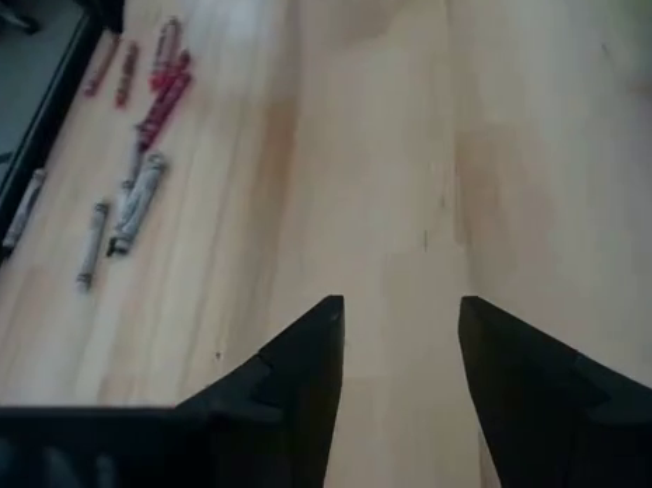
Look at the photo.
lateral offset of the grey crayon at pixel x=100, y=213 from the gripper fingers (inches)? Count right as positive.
-8.6

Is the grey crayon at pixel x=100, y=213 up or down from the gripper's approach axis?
down

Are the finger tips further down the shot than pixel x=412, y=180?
yes

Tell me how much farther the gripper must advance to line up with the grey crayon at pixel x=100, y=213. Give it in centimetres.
23.8

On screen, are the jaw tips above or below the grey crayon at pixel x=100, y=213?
below

